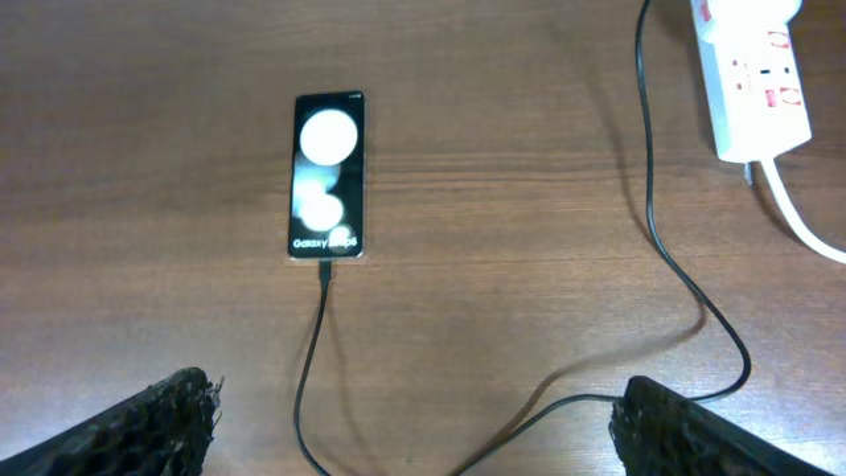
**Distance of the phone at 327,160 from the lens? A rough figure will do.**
41 cm.

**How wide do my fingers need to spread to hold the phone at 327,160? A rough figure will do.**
7 cm.

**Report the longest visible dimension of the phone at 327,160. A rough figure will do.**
17 cm.

